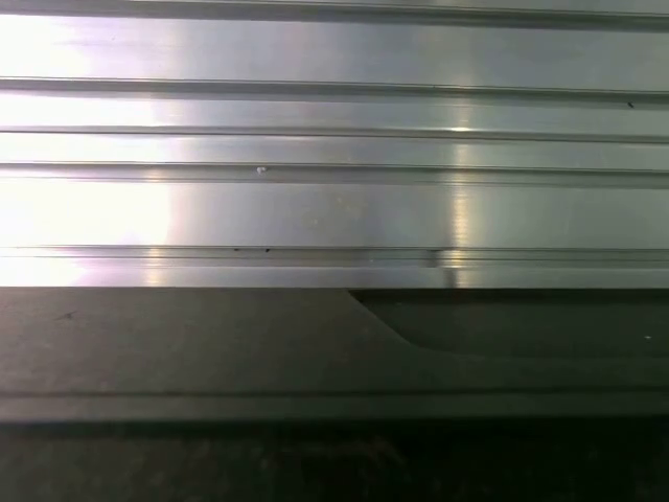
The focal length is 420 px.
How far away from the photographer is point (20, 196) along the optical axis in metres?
0.200

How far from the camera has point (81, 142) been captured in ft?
0.646

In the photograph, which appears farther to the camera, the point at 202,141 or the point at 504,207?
the point at 504,207

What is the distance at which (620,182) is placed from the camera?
0.221m

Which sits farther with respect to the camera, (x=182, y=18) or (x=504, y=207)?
(x=504, y=207)

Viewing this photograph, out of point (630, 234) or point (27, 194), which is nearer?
point (27, 194)

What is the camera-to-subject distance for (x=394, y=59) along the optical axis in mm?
200

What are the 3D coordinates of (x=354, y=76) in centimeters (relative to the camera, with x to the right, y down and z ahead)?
(1.0, -8.7, 19.9)

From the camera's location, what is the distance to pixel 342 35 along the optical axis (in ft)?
0.653

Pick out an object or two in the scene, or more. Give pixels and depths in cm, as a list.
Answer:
- slatted table [335,127]: 20.2 cm

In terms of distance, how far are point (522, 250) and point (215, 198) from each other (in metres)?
0.163

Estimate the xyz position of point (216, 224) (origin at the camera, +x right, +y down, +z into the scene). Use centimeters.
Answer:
(-5.9, -1.6, 20.8)

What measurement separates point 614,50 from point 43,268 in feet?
1.011

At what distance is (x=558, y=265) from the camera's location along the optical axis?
0.227 meters

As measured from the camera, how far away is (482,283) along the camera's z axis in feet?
0.731

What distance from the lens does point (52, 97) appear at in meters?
0.196

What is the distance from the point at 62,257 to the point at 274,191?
0.373 feet

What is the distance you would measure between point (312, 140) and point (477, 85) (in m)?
0.085
